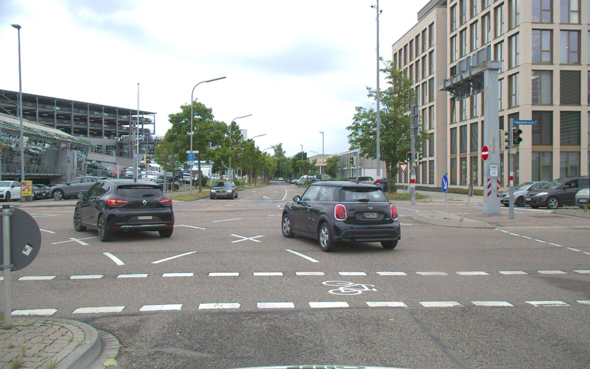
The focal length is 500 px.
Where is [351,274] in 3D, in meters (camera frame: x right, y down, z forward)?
(0.83, 1.43, 8.01)

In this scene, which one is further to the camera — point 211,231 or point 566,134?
point 566,134

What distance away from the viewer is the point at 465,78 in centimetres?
2204

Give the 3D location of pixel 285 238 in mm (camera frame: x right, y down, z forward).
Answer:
(-374, 1353, 12432)

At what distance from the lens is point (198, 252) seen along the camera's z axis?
1001cm

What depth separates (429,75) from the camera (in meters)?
67.3

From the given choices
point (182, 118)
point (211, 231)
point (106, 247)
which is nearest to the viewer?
point (106, 247)

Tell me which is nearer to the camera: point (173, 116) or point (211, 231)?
point (211, 231)

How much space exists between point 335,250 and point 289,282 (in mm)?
2865

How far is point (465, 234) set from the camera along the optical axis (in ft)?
44.8

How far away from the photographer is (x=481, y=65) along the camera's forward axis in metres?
20.4

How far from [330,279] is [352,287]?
64 cm

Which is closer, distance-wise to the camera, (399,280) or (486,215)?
(399,280)

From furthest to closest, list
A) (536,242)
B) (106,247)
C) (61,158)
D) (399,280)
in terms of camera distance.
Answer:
(61,158), (536,242), (106,247), (399,280)

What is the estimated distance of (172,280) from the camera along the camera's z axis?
7434mm

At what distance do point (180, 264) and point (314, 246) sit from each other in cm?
327

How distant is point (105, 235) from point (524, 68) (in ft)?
140

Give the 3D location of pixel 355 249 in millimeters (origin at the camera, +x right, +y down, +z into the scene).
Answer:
(1211, 1403, 10743)

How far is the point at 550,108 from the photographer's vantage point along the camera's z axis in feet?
147

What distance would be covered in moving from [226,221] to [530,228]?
9.62m

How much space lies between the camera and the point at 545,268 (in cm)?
883

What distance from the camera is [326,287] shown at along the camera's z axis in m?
7.09

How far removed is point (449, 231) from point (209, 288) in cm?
923
